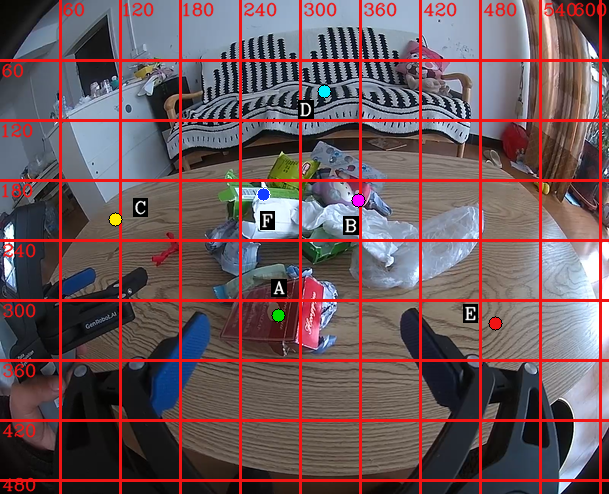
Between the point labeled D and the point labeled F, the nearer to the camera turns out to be the point labeled F.
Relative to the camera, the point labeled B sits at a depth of 0.294 m.
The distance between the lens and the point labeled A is 0.181 m.
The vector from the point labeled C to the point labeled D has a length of 1.051 m.
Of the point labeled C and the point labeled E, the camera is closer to the point labeled E.
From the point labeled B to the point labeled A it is 0.186 m.
